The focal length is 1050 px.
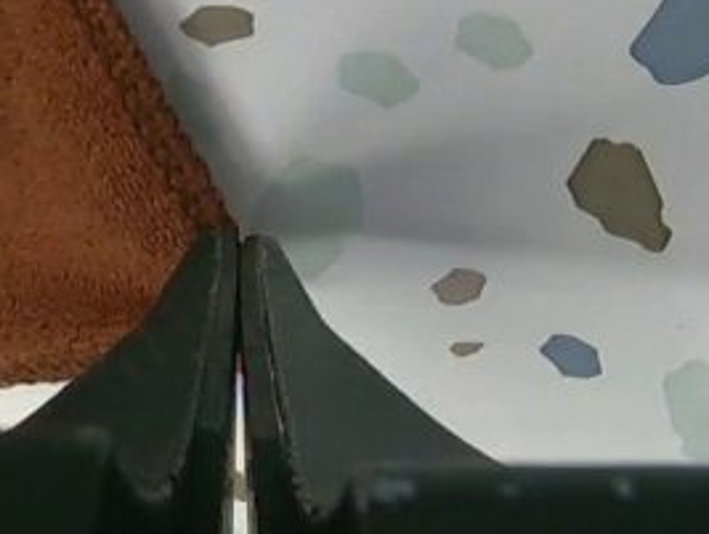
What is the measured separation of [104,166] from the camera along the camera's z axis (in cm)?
14.8

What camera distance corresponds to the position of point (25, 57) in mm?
140

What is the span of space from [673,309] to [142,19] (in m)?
0.086

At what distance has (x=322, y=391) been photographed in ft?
0.297

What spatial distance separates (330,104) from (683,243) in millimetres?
52

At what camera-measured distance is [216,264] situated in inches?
5.05

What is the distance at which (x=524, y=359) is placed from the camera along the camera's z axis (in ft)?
0.551

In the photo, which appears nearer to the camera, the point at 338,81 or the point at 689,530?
the point at 689,530

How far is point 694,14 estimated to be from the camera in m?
0.127

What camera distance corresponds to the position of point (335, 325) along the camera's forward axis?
17.1 cm

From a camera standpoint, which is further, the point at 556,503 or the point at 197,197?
the point at 197,197

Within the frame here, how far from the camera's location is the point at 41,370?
17.3 cm

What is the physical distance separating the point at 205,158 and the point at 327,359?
0.064 m

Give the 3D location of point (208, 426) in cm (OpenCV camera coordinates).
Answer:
(-1.2, 1.2, 8.3)

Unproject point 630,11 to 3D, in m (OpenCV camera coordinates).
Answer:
(0.033, -0.031, 0.128)

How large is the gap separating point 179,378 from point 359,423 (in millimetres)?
18

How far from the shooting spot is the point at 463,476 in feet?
0.114

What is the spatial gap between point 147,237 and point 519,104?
5.7 centimetres

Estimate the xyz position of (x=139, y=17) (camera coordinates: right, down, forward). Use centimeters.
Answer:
(-3.0, -3.4, 14.0)

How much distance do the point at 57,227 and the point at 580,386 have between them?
84mm
